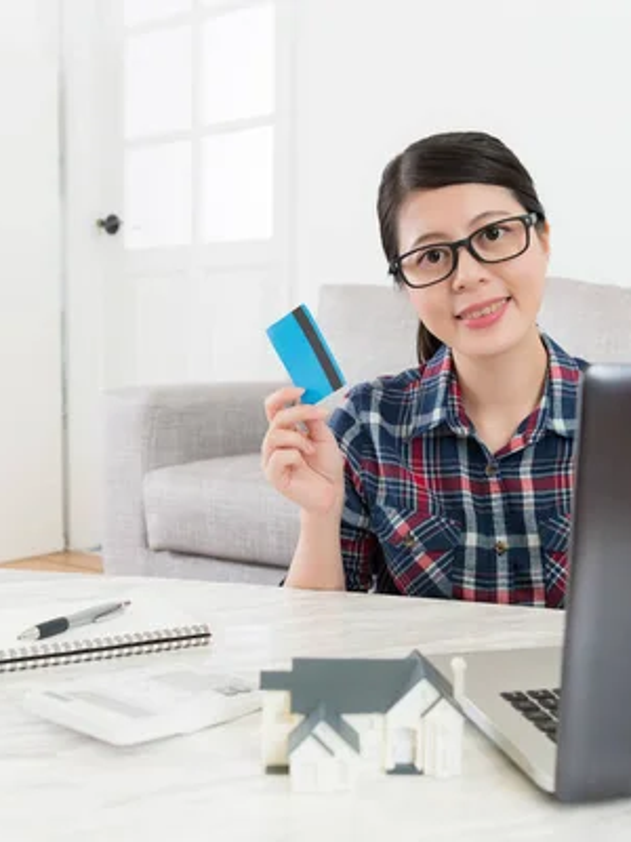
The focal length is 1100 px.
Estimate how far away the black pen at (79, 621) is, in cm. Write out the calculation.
Opposite edges: (17, 639), (130, 601)
Physical size across the line of sight ≈ 8.9 cm
Size in the image = √((130 - 17)² + (639 - 601)²) = 119 px
Distance = focal length · physical size / size in the image = 1100 · 8.9 / 119 = 82.3 cm
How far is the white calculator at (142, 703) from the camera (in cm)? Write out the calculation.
Opposite edges: (51, 722), (254, 682)
Physical size across the line of sight ≈ 12.0 cm
Size in the image = √((254 - 51)² + (722 - 682)²) = 207 px
Distance = focal length · physical size / size in the image = 1100 · 12.0 / 207 = 63.8 cm
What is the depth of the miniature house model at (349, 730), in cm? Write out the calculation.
Opposite edges: (261, 728), (464, 719)
Physical size across the line of sight ≈ 10.2 cm
Size in the image = √((464 - 261)² + (728 - 719)²) = 203 px
Distance = focal length · physical size / size in the image = 1100 · 10.2 / 203 = 55.3 cm
